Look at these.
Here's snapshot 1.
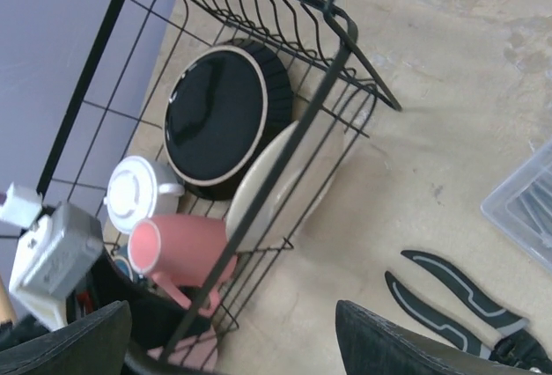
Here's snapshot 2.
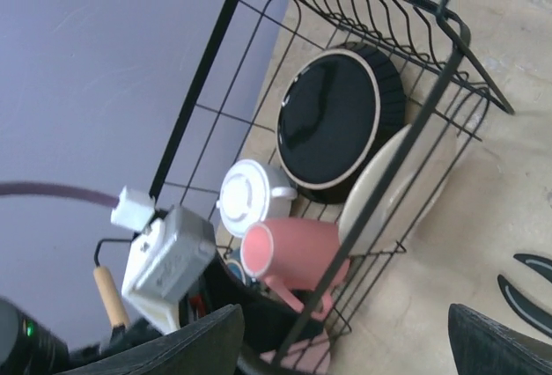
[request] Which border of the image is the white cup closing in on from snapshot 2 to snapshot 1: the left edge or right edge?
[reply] left edge
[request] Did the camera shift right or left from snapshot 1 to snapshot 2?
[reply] left
